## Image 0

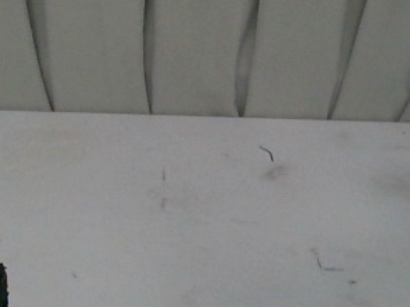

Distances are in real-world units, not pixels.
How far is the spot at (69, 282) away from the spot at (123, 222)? 89 mm.
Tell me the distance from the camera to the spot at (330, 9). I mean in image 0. 607 mm.
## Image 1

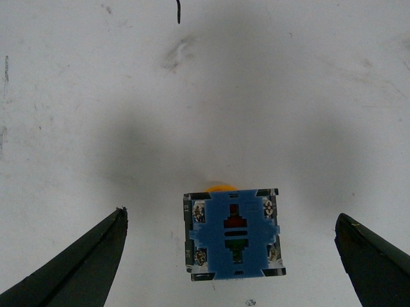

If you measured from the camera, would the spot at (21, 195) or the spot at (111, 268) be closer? The spot at (111, 268).
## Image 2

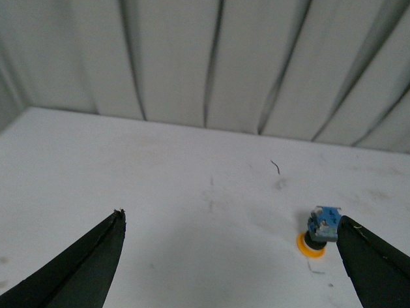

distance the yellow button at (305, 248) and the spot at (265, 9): 325 mm.
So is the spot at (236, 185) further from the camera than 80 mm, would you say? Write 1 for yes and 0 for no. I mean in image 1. 1
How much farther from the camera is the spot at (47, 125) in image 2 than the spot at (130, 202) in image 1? 349 mm.
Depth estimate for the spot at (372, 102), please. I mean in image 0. 694 mm.
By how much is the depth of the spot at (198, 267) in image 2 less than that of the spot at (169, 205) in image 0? 221 mm.
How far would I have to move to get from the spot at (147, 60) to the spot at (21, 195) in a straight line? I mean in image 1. 122 mm.
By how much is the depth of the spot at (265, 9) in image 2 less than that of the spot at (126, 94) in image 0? 342 mm.
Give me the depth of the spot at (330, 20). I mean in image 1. 183 mm.
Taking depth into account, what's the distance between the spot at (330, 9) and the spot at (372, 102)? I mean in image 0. 146 mm.
